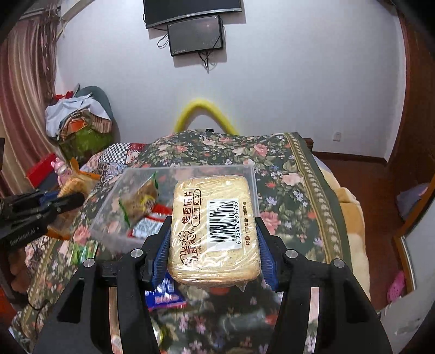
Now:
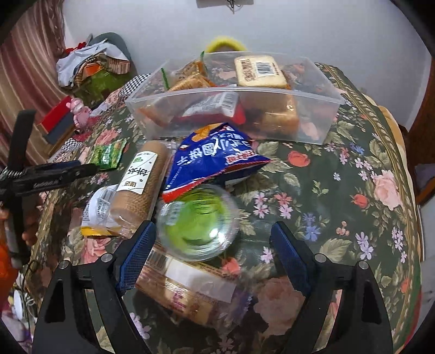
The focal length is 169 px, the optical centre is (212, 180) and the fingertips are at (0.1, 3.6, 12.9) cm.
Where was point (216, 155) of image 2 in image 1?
[149, 295]
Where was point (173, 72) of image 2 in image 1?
[130, 195]
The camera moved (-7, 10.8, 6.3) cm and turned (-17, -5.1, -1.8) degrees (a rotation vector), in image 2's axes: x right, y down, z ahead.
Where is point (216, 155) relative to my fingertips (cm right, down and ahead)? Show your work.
In image 1: (149, 295)
Lens distortion: too large to triangulate
Depth ≈ 14.0 cm
Right of the camera = (x − centre x) × depth / focal length = (216 − 212) × 14.0 / 169 = 0.3 cm
Down from the camera = (y − centre y) × depth / focal length = (155 − 180) × 14.0 / 169 = -2.1 cm
From the fingertips = (right, down, depth) − fingertips = (0.3, -2.1, 14.0) − (0.1, 3.6, 12.9) = (0.2, -5.7, 1.1) cm
Between the fingers? no
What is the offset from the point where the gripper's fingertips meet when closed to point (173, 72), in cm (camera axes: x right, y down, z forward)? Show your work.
In image 1: (130, 195)
Lens distortion: too large to triangulate
Depth ≈ 21.6 cm
Right of the camera ≈ -6.0 cm
Down from the camera ≈ -16.7 cm
From the fingertips = (right, down, depth) − fingertips = (-6.0, -16.7, 21.6) − (0.1, 3.6, 12.9) = (-6.1, -20.3, 8.7) cm
Between the fingers? no
